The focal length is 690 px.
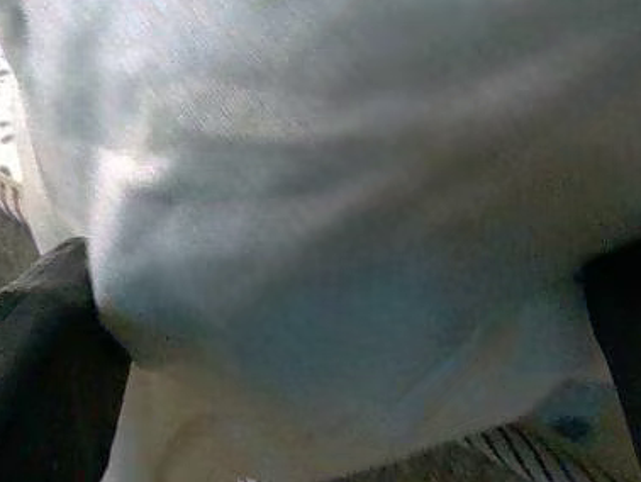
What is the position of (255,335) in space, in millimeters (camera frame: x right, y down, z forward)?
(-7, 11, 79)

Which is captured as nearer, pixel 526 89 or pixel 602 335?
pixel 526 89

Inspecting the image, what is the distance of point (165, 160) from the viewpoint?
7.1 centimetres

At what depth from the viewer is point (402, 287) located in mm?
81

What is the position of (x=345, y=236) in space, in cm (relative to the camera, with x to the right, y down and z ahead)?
(0.3, 0.0, 7.1)

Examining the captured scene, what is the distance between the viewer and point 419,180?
0.222 feet

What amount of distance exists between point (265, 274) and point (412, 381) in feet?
0.10

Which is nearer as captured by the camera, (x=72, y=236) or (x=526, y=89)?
(x=526, y=89)

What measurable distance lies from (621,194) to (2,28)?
7.6 centimetres

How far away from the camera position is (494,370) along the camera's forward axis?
98 mm

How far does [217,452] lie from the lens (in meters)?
0.10

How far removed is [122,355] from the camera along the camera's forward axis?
0.271 ft

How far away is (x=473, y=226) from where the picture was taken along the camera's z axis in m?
0.08

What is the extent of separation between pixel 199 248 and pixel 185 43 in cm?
2.1

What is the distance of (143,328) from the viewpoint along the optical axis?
0.260ft

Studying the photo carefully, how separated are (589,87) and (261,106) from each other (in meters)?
0.03

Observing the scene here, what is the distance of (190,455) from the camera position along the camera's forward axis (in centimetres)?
10.4

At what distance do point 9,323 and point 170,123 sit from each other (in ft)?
0.09

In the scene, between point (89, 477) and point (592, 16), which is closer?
point (592, 16)

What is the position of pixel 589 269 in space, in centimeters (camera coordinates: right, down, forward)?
(3.5, 0.4, 9.1)
